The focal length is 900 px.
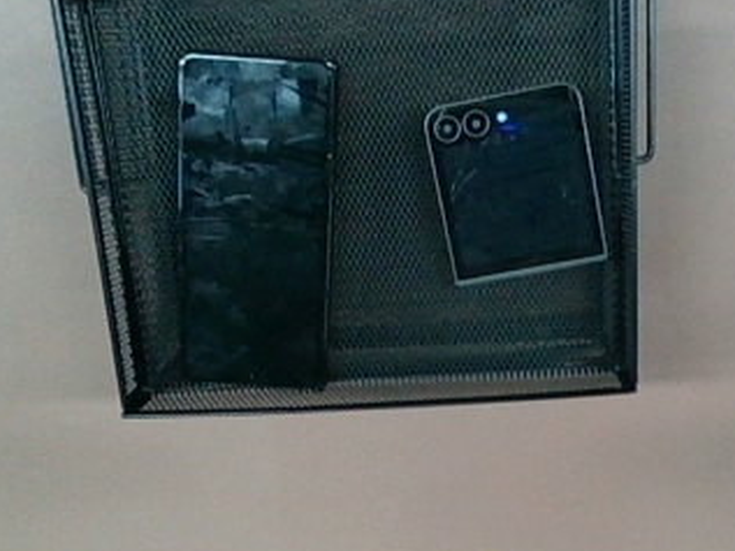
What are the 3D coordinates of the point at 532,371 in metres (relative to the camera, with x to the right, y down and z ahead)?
(0.081, 0.047, 0.432)

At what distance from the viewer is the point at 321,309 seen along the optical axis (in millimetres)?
427

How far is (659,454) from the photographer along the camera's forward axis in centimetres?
56.2

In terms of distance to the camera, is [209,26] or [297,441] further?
[297,441]

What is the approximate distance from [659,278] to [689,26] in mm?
151

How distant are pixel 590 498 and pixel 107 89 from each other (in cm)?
37.9

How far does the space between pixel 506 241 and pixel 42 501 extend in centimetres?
38.8

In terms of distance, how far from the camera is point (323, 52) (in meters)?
0.418

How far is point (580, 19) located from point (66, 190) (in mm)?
334

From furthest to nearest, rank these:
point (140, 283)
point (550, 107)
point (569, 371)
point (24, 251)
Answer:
point (24, 251)
point (140, 283)
point (569, 371)
point (550, 107)

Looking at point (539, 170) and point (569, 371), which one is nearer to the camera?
point (539, 170)

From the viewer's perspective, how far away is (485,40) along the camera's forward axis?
411 millimetres

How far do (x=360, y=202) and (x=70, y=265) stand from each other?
0.771 feet

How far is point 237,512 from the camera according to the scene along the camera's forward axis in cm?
60.5

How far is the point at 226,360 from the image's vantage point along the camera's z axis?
1.439 ft

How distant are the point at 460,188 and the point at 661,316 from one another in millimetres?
207

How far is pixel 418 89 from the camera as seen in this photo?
1.374 ft

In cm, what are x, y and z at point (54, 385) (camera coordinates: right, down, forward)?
(-20.0, 7.2, 60.3)

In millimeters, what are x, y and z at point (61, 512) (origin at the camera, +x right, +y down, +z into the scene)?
(-203, 160, 620)

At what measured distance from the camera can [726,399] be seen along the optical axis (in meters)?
0.550

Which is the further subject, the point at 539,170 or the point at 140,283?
the point at 140,283

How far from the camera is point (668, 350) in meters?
0.549

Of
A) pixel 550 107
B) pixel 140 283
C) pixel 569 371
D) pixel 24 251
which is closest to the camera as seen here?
pixel 550 107
